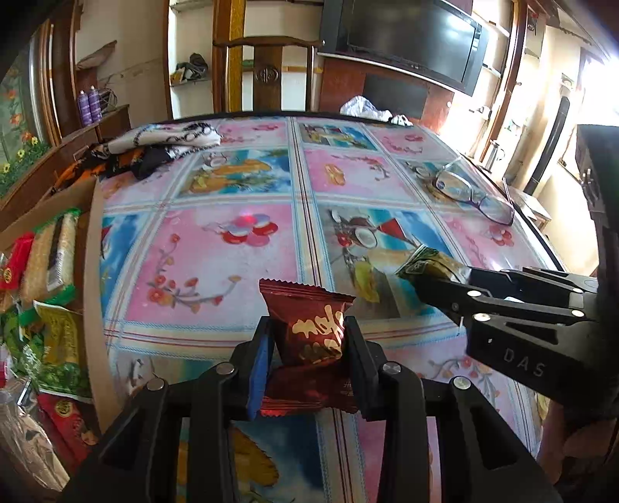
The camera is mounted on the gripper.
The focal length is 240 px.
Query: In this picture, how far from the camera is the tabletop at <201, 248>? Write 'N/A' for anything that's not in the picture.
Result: 17.7 cm
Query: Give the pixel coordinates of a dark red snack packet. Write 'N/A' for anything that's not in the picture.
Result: <310, 328>
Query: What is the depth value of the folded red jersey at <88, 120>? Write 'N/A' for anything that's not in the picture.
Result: N/A
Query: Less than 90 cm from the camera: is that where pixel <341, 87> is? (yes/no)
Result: no
